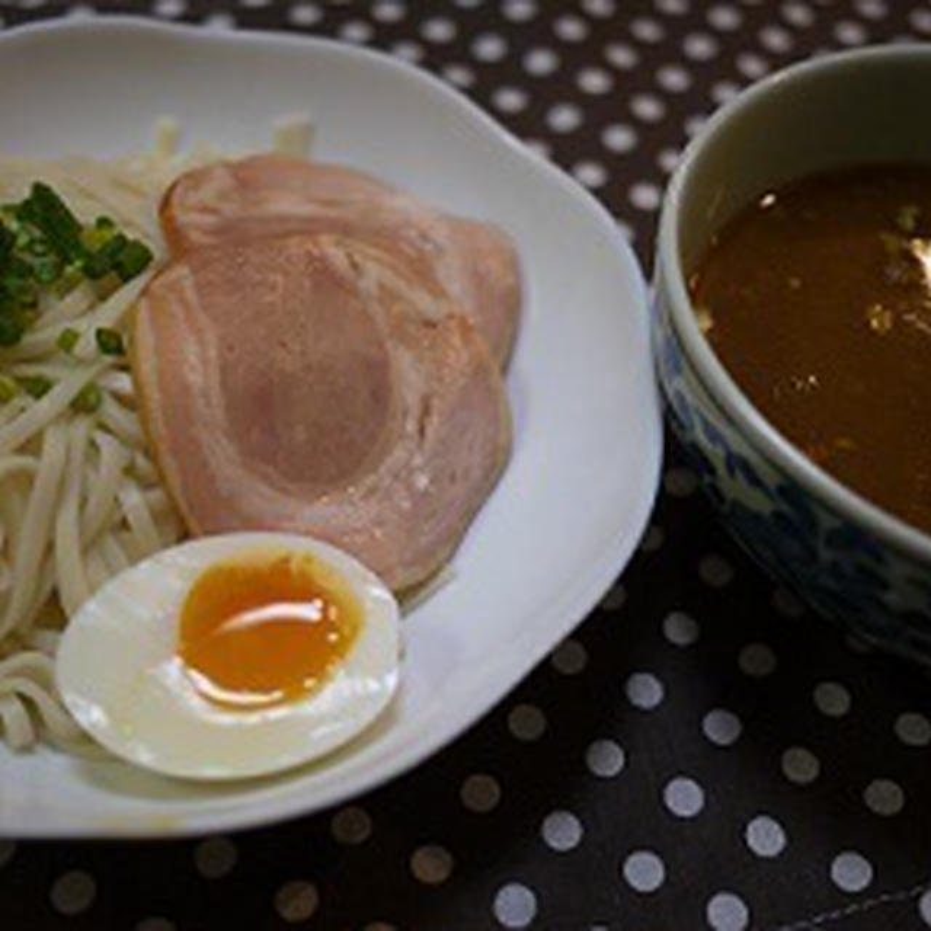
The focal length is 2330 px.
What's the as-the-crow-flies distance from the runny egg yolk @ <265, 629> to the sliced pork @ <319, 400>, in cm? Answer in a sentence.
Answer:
The straight-line distance between the runny egg yolk @ <265, 629> and the sliced pork @ <319, 400> is 4.6 cm.
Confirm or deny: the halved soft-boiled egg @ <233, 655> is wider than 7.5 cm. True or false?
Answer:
False
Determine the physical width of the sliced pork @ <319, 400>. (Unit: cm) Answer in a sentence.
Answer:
The sliced pork @ <319, 400> measures 6.7 cm across.
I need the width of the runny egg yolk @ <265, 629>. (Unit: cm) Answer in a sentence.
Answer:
A gripper closing on the runny egg yolk @ <265, 629> needs an opening of about 2.9 cm.
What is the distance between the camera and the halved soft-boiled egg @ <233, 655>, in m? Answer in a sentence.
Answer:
The halved soft-boiled egg @ <233, 655> has a depth from the camera of 0.363 m.
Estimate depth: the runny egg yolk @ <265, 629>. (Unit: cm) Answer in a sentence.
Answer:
From where the picture was taken, the runny egg yolk @ <265, 629> is about 36.7 cm away.
